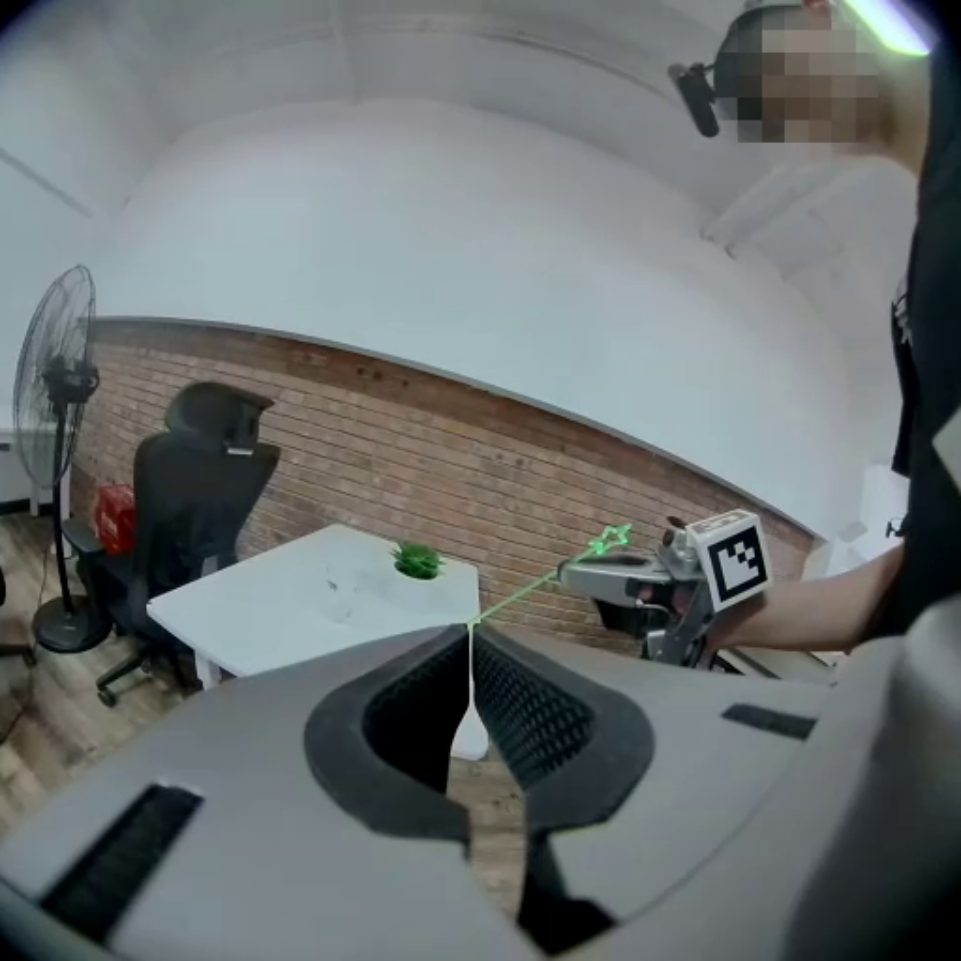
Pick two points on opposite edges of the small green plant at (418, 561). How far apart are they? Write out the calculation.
Physical size ≈ 11.2 cm
Endpoints: (395, 561), (442, 561)
Size in pixels = 442 - 395 = 47 px
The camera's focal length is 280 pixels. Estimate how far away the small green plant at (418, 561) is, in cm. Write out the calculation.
Depth = focal length · physical size / size in pixels = 280 · 11.2 / 47 = 66.7 cm
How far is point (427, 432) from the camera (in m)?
1.11
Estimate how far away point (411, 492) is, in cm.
112.1
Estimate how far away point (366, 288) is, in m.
0.94
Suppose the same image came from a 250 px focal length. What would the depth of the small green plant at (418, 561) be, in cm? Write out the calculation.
Depth = focal length · physical size / size in pixels = 250 · 11.2 / 47 = 59.6 cm
